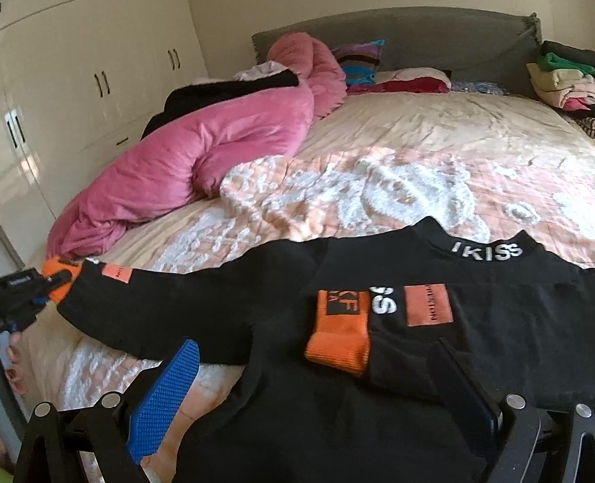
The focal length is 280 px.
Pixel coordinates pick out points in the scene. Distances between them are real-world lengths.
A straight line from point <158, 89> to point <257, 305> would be 254.4 cm long.
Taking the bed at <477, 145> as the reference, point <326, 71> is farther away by 86.0 cm.
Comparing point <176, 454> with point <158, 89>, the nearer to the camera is point <176, 454>.
